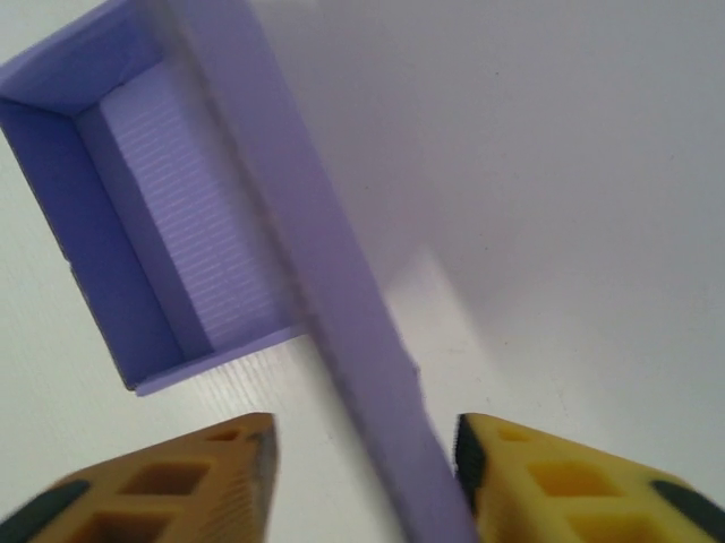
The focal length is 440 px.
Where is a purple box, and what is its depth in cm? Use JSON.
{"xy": [152, 221], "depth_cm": 22.3}
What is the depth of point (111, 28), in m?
0.19
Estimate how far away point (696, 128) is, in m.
0.18
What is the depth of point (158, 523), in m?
0.06
